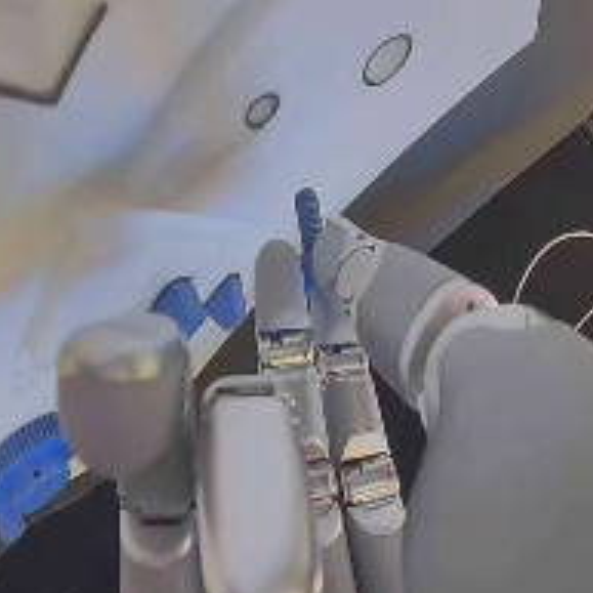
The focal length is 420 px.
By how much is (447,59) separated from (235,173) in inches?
4.12

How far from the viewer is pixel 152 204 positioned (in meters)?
0.14

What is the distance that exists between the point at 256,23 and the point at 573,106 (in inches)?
18.21

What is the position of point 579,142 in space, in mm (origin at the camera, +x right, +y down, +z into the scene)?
(440, -224, 559)

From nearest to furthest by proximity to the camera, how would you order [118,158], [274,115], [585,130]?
[118,158] → [274,115] → [585,130]

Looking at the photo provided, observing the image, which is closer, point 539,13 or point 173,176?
point 173,176

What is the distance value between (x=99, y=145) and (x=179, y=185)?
0.04 metres

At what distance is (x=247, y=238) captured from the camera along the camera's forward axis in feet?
0.66

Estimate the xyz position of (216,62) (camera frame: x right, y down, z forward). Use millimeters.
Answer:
(-23, -49, 108)

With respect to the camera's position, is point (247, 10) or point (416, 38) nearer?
point (247, 10)

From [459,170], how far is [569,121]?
0.25 meters

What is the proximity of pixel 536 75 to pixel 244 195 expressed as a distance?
0.23m

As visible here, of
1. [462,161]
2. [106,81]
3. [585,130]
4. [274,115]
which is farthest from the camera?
[585,130]

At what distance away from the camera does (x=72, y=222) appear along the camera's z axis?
11.6cm

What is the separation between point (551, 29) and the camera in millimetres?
203

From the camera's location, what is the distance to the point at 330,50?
0.13 metres

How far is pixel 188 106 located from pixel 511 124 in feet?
1.05

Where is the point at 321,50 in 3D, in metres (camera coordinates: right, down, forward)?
(0.004, -0.062, 0.127)

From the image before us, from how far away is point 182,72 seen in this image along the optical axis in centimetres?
10.4

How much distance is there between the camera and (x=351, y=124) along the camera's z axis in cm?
17.7

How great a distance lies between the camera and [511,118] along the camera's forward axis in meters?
0.32

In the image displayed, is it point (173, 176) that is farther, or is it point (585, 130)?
point (585, 130)

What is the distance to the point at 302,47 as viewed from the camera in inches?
4.78
